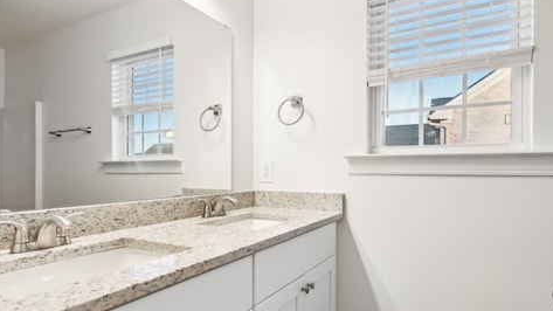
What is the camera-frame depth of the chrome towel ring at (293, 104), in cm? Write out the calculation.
Edges: (291, 95), (291, 126)
Real size across the line of sight ≈ 16.7 cm
Size in the image = 126 - 95 = 31 px
Focal length ≈ 330 px
Distance from the camera = focal length · real size / size in the image = 330 · 16.7 / 31 = 177.8 cm
